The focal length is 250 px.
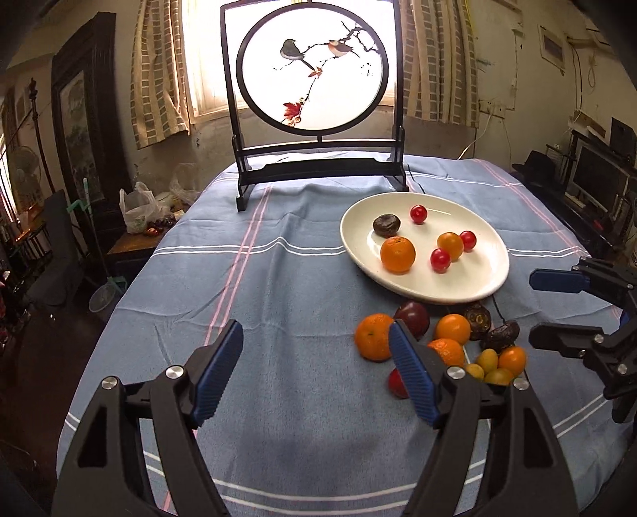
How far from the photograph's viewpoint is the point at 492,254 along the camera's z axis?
0.988 feet

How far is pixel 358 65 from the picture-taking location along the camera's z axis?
365mm

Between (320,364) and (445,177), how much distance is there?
58.7cm

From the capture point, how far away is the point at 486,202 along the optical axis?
1.517 ft

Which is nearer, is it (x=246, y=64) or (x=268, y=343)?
(x=268, y=343)

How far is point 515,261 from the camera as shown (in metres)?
0.31

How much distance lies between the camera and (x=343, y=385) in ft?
0.66

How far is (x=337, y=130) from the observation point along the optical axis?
45.4cm

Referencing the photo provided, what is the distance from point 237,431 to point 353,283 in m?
0.21

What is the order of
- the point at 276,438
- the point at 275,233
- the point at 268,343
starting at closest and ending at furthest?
the point at 276,438, the point at 268,343, the point at 275,233

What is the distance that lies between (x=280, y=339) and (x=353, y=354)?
7.4 centimetres

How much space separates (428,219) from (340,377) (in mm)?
314

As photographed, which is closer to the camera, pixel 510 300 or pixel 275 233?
pixel 510 300

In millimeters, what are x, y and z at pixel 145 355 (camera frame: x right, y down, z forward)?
(-196, 108, 218)

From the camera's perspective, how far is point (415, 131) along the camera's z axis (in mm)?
1030

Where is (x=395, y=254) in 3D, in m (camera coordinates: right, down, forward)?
(0.097, -0.009, 0.284)

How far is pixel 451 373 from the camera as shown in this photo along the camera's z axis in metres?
0.07
